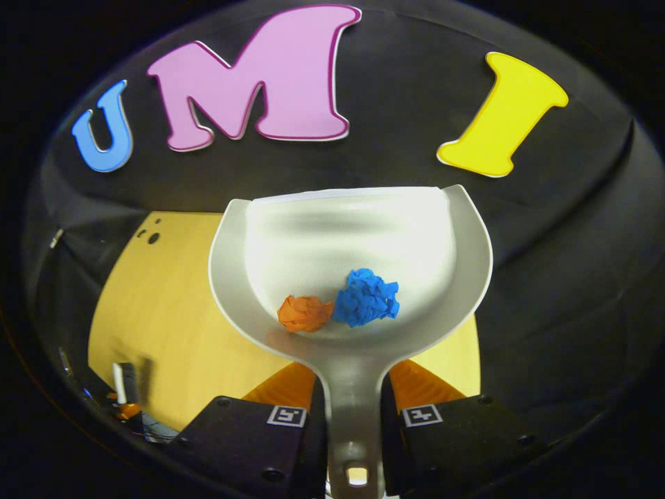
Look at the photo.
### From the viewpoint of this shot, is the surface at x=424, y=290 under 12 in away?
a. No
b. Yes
b

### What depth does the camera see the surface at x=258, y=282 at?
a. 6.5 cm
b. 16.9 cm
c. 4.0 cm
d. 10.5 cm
b

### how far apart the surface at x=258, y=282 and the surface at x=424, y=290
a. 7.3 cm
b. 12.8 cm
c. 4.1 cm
b

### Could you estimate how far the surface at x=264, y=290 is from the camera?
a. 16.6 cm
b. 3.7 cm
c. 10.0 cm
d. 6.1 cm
a

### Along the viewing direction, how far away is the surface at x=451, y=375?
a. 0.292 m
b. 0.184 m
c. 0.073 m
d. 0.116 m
a

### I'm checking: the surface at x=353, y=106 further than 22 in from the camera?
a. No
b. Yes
a

